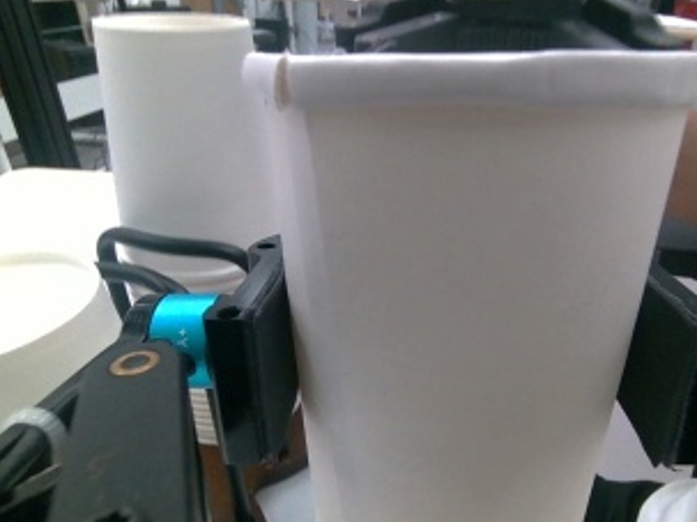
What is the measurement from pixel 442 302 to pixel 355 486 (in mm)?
41

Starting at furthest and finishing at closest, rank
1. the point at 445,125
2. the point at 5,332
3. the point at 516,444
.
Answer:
the point at 5,332
the point at 516,444
the point at 445,125

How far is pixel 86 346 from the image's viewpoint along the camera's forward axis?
0.435 feet

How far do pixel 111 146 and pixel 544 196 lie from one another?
18.0 cm

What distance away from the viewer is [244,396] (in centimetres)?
7.9

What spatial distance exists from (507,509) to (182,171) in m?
0.154

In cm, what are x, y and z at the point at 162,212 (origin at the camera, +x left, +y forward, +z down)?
(6.8, 19.3, -1.8)

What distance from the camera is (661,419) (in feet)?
0.249

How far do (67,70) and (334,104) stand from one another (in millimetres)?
2871

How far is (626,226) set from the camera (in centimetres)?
6.7

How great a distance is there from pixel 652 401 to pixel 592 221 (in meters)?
0.036

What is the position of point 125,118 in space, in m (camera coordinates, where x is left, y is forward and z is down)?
(0.078, 0.186, -0.051)

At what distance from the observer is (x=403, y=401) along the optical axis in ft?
0.259

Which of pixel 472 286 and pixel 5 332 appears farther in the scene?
pixel 5 332

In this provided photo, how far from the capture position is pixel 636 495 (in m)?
0.333

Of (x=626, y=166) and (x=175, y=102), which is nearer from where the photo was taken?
(x=626, y=166)

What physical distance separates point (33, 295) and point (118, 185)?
7.1cm

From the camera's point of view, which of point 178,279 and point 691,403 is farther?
point 178,279

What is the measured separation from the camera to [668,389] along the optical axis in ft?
0.243

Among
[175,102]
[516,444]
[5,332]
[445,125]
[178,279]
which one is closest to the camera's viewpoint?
[445,125]

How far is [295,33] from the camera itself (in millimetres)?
4185

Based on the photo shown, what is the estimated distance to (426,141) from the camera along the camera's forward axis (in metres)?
0.061

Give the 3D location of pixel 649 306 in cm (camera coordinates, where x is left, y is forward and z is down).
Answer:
(-5.0, 7.7, 0.8)
